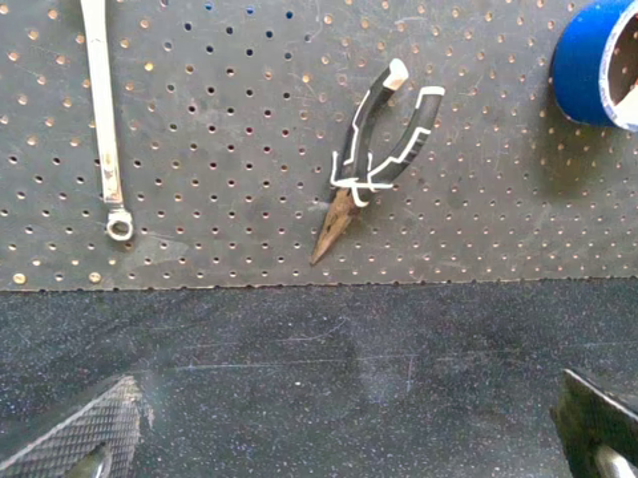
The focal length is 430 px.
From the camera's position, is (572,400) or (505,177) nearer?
(572,400)

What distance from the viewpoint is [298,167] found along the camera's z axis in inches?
12.88

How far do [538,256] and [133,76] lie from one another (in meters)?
0.37

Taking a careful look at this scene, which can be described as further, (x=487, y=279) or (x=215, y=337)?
(x=487, y=279)

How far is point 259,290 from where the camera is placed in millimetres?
361

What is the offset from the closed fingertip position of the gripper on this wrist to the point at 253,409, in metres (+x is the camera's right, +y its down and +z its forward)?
(-0.044, 0.068, 0.166)

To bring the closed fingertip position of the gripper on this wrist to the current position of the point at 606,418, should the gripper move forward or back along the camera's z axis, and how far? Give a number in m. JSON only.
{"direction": "back", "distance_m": 0.020}

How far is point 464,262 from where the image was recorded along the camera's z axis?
388 mm

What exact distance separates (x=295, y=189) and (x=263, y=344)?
0.12 meters

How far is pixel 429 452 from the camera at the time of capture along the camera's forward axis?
0.808 ft

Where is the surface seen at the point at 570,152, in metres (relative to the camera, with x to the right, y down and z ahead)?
(0.215, -0.074, 0.358)

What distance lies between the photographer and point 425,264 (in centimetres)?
38.2

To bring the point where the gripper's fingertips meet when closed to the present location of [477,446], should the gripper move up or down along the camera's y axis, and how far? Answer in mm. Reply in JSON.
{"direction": "down", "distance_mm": 88}

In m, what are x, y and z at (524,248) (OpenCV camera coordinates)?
(0.191, 0.009, 0.392)

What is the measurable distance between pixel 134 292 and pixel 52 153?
0.12 metres

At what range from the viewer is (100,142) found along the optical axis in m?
0.29

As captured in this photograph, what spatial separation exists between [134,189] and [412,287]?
239 mm

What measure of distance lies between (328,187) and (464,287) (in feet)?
0.52

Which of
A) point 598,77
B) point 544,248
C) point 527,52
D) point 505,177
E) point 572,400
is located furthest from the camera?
point 544,248

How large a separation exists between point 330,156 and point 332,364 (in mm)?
153

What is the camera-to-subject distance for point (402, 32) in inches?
11.76

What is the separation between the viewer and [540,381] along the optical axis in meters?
0.30

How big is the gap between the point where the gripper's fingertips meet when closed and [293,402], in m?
0.18

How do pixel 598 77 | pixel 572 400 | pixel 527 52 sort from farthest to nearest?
pixel 527 52, pixel 598 77, pixel 572 400

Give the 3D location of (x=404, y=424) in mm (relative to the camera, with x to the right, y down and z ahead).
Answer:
(53, 114, 261)

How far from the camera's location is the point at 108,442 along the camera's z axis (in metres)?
0.08

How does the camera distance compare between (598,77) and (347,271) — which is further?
(347,271)
